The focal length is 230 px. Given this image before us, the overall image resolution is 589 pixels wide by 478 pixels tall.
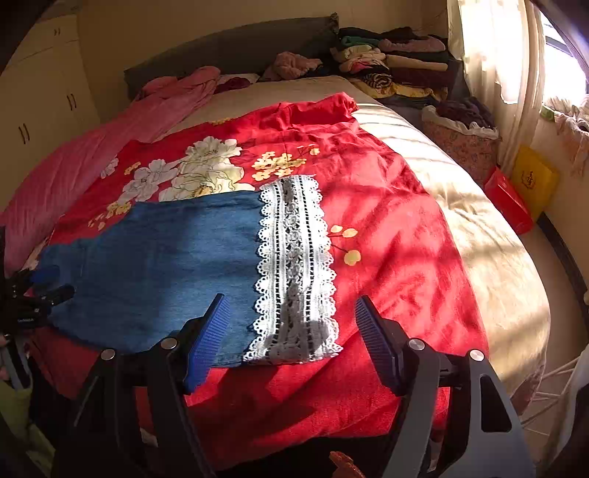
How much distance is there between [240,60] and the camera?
4.730 feet

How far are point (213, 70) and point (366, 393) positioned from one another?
77.24 inches

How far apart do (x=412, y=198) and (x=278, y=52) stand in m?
1.947

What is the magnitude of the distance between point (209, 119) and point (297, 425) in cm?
92.9

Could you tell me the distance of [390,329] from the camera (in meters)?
0.081

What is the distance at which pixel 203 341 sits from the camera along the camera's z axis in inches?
3.07

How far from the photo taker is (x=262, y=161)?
0.384 m

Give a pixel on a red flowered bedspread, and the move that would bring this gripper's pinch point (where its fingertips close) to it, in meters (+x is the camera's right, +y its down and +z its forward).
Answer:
[387, 235], offset (0.096, -0.043, 0.089)

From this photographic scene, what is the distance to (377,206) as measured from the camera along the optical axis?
0.846 ft

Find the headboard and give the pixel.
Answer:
(235, 44)

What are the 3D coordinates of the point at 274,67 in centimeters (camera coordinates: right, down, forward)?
(-13.3, -133.2, 133.9)

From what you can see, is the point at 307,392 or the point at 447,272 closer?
the point at 307,392

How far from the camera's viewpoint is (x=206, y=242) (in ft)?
0.777

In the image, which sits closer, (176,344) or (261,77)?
(176,344)

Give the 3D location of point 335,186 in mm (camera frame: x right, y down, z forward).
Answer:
(54, -70, 274)

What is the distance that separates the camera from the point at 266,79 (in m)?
1.425

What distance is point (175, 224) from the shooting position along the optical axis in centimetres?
26.6

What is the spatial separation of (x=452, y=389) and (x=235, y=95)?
4.895 ft

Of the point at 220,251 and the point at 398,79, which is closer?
the point at 220,251
